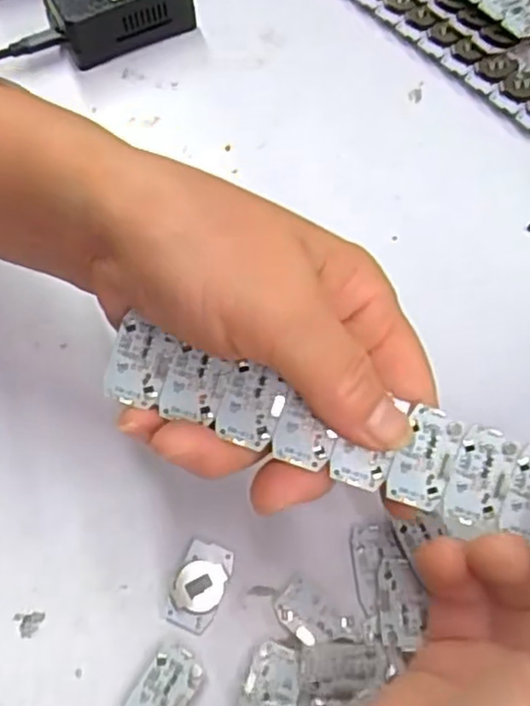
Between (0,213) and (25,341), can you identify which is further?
(25,341)

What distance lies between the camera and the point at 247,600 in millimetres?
251

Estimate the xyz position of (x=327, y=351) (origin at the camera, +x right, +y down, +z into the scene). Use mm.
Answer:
(16, -1, 179)

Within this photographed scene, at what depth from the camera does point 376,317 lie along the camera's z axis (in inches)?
7.87

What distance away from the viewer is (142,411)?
20.3 centimetres

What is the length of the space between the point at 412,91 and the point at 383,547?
248mm

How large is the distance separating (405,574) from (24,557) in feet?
0.468

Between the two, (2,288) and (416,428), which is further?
(2,288)

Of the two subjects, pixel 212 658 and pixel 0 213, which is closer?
pixel 0 213

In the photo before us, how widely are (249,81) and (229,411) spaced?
0.818ft

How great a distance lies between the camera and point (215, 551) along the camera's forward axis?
0.841ft

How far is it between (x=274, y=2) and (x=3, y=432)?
30.5 centimetres

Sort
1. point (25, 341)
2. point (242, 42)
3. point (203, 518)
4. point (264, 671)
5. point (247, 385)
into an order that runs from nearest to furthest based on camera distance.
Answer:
1. point (247, 385)
2. point (264, 671)
3. point (203, 518)
4. point (25, 341)
5. point (242, 42)

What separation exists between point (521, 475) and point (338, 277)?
0.086 m

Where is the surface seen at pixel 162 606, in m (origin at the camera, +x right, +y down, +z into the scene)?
(-0.038, 0.092, 0.249)

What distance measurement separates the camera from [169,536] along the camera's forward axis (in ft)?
0.855

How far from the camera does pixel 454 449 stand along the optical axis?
0.686 feet

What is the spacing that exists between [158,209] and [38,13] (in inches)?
12.72

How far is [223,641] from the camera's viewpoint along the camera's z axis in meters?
0.244

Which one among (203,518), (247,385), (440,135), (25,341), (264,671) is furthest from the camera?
(440,135)

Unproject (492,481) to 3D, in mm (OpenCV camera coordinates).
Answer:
(69, 39, 211)

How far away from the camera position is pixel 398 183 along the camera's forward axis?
335 millimetres

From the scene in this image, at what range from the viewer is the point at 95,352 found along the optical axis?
29.7 cm
